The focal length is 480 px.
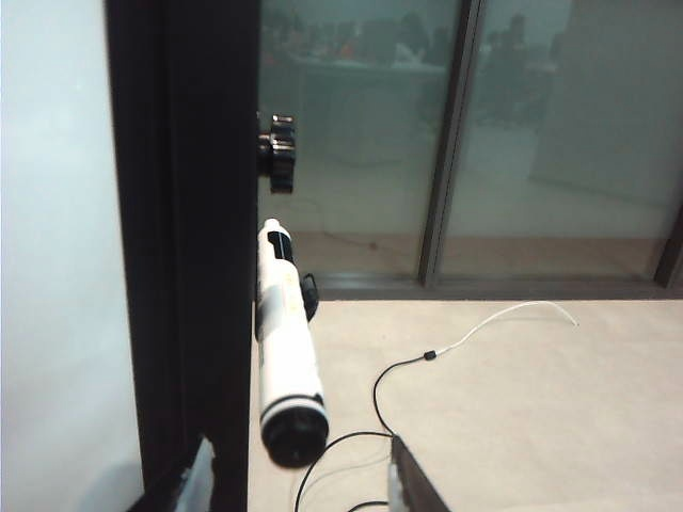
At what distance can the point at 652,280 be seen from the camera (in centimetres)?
206.3

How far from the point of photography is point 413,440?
128.6 centimetres

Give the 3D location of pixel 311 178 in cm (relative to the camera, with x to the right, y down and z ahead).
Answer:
(-12.4, -25.7, 164.4)

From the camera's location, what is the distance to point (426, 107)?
1.588 m

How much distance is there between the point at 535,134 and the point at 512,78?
0.718 feet

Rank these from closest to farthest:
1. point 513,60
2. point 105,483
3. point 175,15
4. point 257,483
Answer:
point 175,15 < point 105,483 < point 257,483 < point 513,60

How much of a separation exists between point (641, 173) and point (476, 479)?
1319mm

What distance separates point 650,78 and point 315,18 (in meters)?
1.148

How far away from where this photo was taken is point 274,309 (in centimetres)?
14.5

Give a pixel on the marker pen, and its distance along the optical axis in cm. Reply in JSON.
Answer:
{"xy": [286, 353], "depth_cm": 12.6}

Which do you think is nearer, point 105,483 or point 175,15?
point 175,15

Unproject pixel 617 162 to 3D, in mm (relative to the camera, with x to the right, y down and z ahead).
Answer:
(985, -336, 1782)

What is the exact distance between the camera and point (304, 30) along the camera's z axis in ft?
4.694

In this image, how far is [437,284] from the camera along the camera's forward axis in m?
1.910

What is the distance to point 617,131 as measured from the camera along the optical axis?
172.5 cm

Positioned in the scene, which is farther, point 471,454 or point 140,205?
point 471,454

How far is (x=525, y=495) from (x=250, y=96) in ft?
4.190

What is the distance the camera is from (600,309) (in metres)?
2.026
